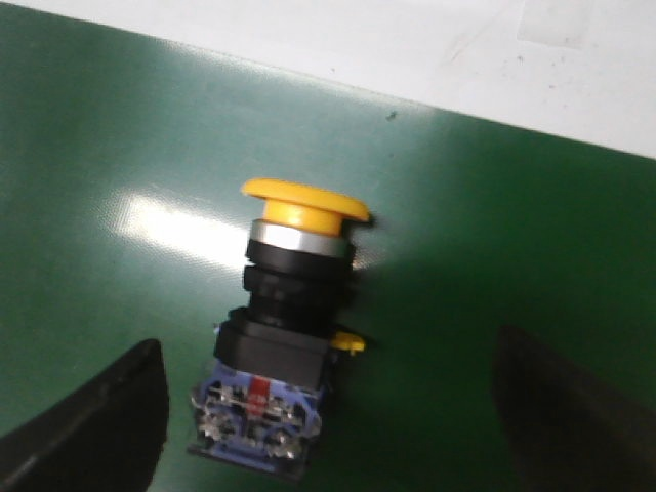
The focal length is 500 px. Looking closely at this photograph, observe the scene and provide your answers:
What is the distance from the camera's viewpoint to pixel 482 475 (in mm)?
157

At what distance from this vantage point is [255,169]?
6.84 inches

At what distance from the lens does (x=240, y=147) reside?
17.5 centimetres

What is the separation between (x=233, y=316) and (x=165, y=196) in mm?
56

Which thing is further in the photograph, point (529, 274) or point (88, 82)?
point (88, 82)

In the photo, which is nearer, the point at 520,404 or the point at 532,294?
the point at 520,404

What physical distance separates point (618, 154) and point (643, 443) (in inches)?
4.65

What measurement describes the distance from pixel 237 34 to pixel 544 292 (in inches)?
7.14

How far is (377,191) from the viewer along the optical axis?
0.553 feet

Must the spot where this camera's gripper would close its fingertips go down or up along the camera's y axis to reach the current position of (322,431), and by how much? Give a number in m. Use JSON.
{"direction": "down", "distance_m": 0.031}

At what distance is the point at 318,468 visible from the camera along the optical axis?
16.2 cm

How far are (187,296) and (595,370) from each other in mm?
132

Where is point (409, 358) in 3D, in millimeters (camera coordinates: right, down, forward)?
(27, 40, 162)

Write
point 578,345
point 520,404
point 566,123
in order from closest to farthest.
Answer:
point 520,404 → point 578,345 → point 566,123

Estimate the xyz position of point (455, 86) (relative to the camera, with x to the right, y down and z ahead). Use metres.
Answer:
(0.061, -0.069, 0.236)

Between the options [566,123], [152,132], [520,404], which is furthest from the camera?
[566,123]

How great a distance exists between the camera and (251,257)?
0.144 metres

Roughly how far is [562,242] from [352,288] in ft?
0.223

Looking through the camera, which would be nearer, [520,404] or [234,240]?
[520,404]

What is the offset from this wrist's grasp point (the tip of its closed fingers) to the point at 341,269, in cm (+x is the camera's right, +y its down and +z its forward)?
(0.2, -2.2, 3.0)

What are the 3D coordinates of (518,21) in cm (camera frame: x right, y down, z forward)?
(9.2, -10.1, 24.2)

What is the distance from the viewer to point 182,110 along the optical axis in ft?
0.587

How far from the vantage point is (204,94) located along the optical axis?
17.9 cm

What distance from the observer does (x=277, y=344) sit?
135mm

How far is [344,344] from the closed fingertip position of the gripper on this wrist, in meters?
0.037

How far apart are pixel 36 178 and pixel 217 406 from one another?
0.356 ft

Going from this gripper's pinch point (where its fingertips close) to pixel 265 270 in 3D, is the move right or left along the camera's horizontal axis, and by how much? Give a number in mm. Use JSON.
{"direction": "left", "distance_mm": 19}
